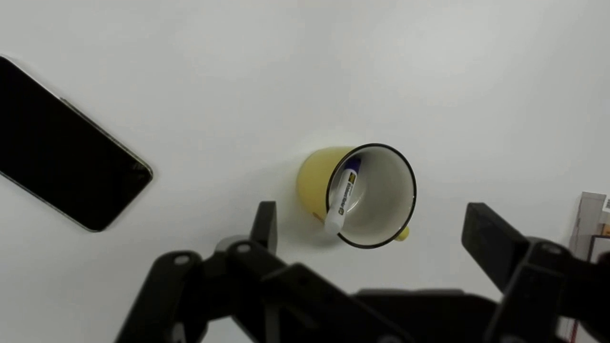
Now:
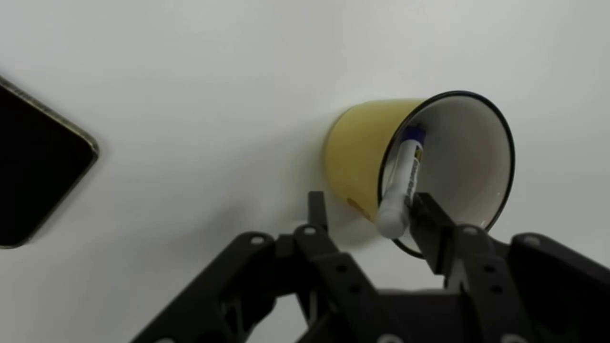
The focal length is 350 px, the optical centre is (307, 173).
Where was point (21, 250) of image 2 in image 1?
[100, 234]
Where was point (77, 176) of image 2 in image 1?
[139, 189]
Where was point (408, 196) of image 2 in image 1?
[341, 207]
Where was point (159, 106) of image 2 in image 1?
[191, 147]
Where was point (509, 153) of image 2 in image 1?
[413, 183]
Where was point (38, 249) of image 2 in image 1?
[110, 234]
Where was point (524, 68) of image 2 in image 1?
[451, 125]
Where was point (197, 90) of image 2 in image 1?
[215, 137]
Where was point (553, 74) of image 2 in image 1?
[475, 129]
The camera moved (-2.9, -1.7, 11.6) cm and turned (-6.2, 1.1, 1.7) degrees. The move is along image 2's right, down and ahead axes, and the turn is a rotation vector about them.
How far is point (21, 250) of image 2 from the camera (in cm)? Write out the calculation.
Same point in image 1: (100, 234)
Lens distortion: small
Without the rotation = (100, 234) rotated by (6.2, -1.1, -1.7) degrees = (95, 202)
Shift in x = 95 − 21 = 74 px
Pixels from centre = 95 − 307 = -212 px
Depth = (focal length × move right − pixels from centre × move ahead) ÷ shift = (350 × (-2.9) − (-212) × 11.6) ÷ 74 = (-1015 − (-2459.2)) ÷ 74 = 1444.2 ÷ 74 = 19.5 cm
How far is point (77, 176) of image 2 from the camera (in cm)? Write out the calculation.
Same point in image 1: (139, 189)
Lens distortion: small
Without the rotation = (139, 189) rotated by (6.2, -1.1, -1.7) degrees = (131, 156)
Shift in x = 131 − 77 = 54 px
Pixels from centre = 131 − 307 = -176 px
Depth = (focal length × move right − pixels from centre × move ahead) ÷ shift = (350 × (-2.9) − (-176) × 11.6) ÷ 54 = (-1015 − (-2041.6)) ÷ 54 = 1026.6 ÷ 54 = 19.0 cm
